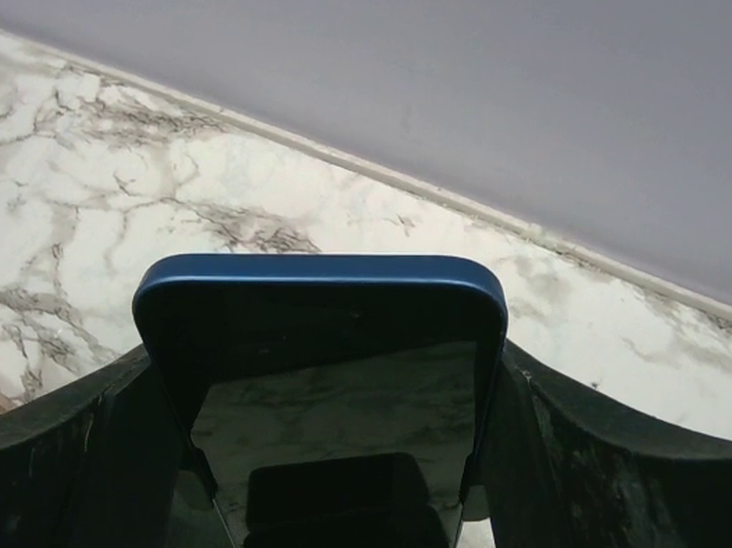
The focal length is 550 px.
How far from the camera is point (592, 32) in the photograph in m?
0.251

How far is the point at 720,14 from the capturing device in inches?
8.59

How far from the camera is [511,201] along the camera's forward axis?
1.313 feet

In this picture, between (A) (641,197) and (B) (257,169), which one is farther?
(B) (257,169)

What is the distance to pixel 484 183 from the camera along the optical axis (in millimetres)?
396

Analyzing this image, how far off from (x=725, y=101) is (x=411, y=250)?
0.208m

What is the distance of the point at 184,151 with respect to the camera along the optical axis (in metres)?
0.439

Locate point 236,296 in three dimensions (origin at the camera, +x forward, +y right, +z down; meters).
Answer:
(0.098, -0.023, 0.004)

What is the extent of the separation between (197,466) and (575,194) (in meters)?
0.305

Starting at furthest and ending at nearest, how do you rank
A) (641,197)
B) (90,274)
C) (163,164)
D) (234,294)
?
(163,164) → (90,274) → (641,197) → (234,294)

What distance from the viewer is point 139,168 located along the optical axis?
1.428 ft

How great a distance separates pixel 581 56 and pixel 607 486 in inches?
9.96

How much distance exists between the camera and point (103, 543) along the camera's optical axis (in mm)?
94

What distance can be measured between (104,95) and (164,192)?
0.399 ft

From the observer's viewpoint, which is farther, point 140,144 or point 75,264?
point 140,144

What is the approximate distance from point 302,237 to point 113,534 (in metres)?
0.318

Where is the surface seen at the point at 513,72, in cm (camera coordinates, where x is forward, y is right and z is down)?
(29.4, 8.0, -10.9)

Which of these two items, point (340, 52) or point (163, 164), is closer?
point (340, 52)

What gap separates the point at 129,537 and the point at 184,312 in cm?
4.5

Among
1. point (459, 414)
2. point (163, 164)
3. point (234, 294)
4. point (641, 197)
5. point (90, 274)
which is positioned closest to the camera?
point (234, 294)

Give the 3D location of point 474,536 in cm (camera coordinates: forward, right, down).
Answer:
(32.8, 6.4, 15.6)

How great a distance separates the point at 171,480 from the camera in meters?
0.126

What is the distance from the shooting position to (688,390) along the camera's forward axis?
1.160 ft
